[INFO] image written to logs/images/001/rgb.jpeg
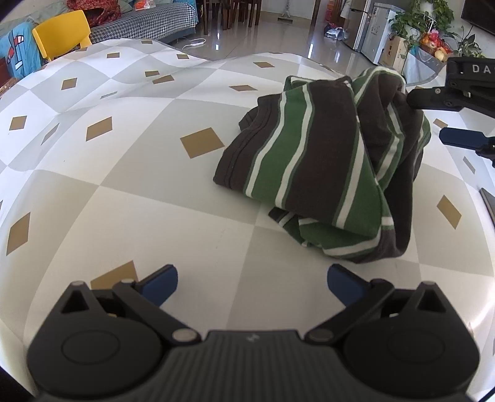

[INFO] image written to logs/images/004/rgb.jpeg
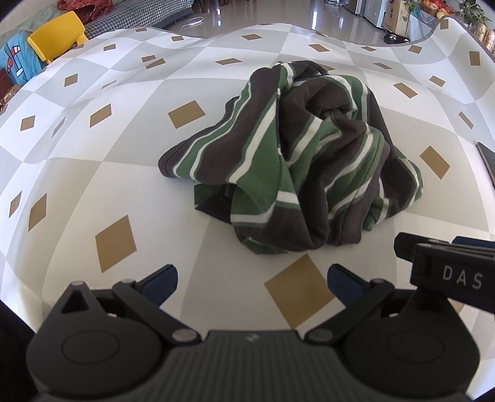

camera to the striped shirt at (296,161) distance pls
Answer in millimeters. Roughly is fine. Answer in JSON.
{"value_mm": 151}
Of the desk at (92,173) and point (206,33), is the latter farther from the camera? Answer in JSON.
{"value": true}
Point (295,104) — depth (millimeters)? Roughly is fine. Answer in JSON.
{"value_mm": 143}
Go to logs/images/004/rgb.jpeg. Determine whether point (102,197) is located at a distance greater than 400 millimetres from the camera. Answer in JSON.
{"value": false}
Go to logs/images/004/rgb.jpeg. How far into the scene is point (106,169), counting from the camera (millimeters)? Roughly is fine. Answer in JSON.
{"value_mm": 242}
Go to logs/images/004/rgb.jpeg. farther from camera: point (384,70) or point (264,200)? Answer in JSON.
{"value": "point (384,70)"}
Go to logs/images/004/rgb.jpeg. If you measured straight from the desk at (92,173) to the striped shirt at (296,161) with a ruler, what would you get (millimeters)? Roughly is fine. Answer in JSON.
{"value_mm": 252}
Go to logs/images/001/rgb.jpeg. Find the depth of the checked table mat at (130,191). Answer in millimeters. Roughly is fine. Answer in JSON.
{"value_mm": 209}
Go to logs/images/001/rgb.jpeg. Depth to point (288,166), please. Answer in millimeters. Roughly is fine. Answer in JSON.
{"value_mm": 175}
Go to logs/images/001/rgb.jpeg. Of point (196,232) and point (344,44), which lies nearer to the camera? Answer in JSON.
{"value": "point (196,232)"}
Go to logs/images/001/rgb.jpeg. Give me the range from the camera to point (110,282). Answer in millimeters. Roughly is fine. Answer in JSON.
{"value_mm": 153}
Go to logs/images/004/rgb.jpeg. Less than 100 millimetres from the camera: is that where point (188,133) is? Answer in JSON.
{"value": false}
